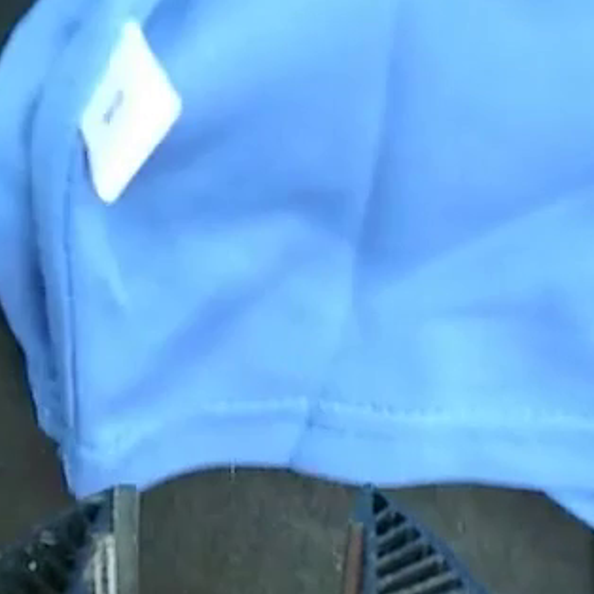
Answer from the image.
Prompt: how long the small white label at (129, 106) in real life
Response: 0.022 meters

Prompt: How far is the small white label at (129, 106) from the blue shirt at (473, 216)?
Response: 0.068 meters

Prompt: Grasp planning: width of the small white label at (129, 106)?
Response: 0.013 meters

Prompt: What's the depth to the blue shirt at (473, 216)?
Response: 0.162 meters

